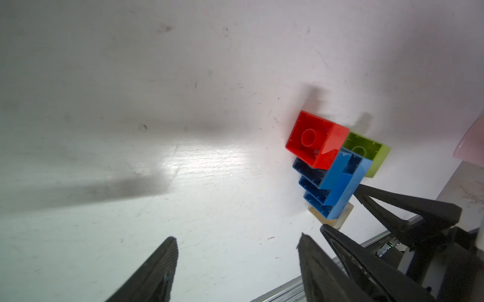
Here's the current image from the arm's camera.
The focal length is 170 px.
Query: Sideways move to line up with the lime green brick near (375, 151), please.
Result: 122 millimetres to the right
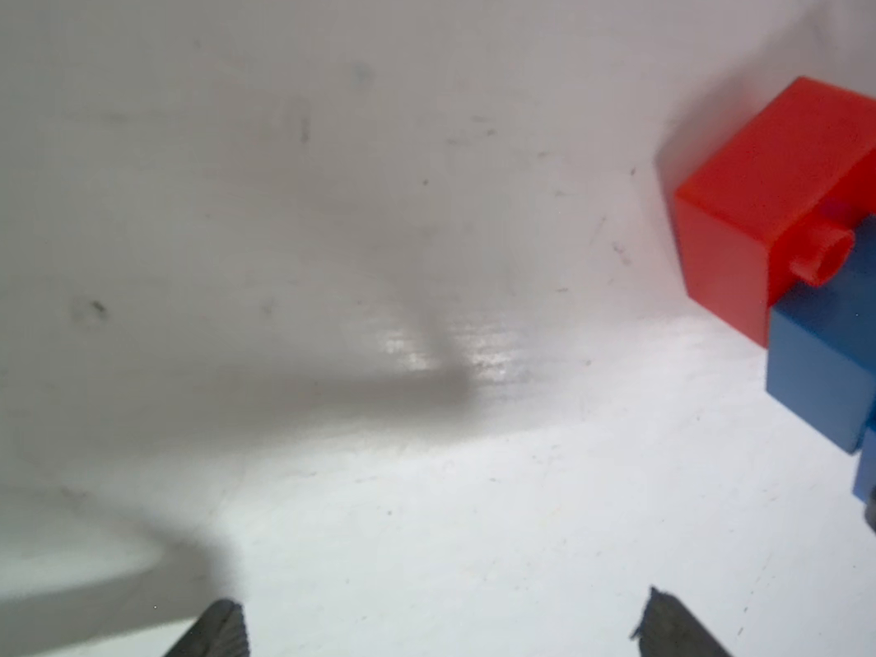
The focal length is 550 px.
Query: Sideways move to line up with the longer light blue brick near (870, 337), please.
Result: 68 millimetres to the right
